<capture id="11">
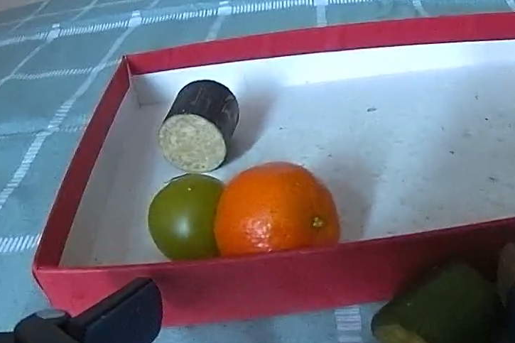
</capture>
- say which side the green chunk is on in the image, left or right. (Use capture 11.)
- right
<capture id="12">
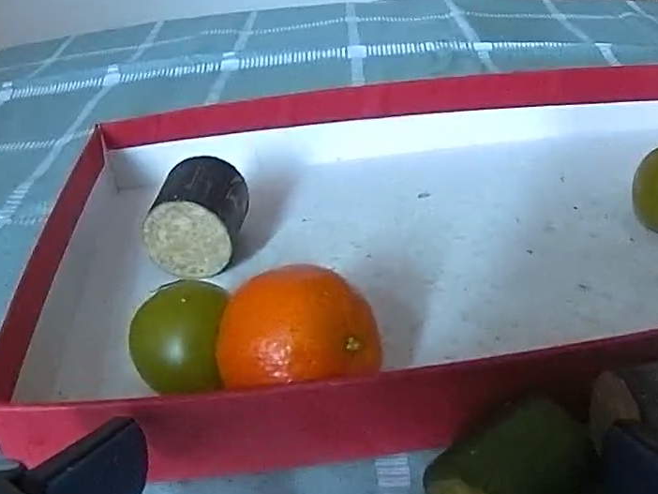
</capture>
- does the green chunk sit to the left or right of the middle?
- right
